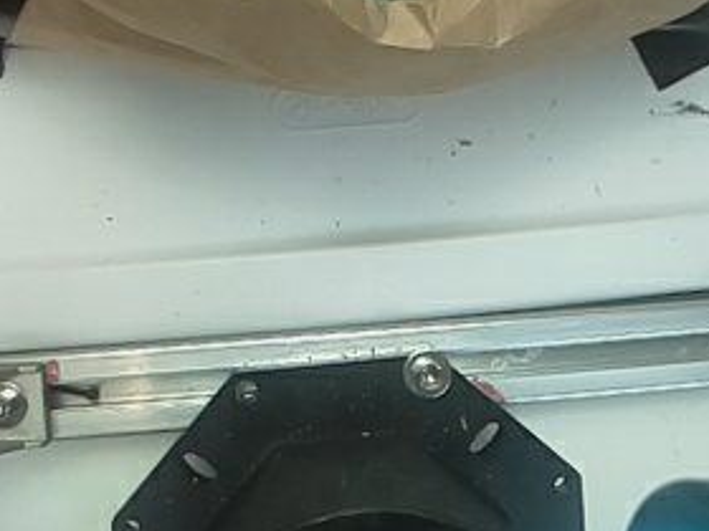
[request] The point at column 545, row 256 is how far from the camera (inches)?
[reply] 11.6 in from the camera.
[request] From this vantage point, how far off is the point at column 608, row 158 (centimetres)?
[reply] Looks like 30.1 cm.
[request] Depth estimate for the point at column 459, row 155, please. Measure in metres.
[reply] Depth: 0.295 m.
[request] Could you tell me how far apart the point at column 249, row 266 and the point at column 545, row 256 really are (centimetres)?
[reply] 10.3 cm
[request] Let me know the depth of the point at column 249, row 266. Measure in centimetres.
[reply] Roughly 28.4 cm.
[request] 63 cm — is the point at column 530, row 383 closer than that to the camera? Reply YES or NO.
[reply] YES
